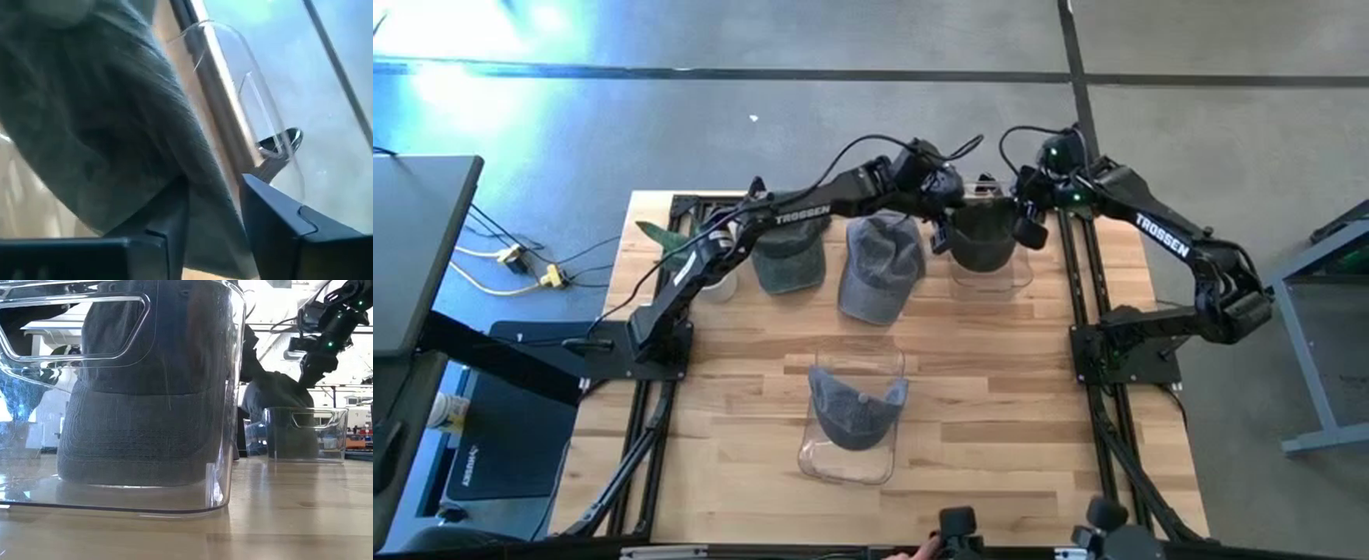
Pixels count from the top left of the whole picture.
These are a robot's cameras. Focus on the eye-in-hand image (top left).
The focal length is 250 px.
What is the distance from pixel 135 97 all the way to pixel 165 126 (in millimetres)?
17

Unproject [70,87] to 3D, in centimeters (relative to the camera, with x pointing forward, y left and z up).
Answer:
(10.8, 5.0, 2.2)

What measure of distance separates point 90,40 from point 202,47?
24.0cm

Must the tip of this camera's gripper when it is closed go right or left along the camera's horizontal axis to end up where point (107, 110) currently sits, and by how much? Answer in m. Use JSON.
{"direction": "left", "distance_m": 0.047}

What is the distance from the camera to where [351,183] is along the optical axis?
4.663 feet

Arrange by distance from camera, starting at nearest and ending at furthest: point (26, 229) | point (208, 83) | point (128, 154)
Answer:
point (128, 154)
point (26, 229)
point (208, 83)

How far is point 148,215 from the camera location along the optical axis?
0.224 feet

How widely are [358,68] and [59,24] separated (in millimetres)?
2022

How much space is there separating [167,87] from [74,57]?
0.044 m

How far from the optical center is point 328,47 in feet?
5.371

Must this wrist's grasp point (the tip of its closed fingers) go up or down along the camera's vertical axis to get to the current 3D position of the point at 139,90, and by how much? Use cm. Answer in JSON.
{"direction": "up", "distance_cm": 3.8}

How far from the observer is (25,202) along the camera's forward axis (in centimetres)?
23.5

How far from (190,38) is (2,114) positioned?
247 millimetres

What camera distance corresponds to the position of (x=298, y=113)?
1.450 m

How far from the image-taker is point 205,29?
1.052 feet

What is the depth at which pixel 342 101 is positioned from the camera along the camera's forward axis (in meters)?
1.553

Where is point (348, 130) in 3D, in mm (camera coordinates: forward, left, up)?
(1511, -998, 60)

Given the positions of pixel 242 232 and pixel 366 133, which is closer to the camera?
pixel 242 232

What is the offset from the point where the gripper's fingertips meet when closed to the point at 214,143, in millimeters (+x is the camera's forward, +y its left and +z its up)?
(186, -20, 15)

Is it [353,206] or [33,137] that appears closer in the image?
[33,137]

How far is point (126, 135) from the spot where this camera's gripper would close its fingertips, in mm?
44

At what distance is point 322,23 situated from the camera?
167.9 centimetres

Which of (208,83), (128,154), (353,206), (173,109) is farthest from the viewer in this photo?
(353,206)

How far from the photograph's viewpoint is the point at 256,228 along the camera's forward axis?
0.279 ft

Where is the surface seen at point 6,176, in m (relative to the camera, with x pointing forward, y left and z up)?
(0.236, 0.167, -0.034)

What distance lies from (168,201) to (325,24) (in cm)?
203.5

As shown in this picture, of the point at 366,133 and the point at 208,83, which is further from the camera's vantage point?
the point at 366,133
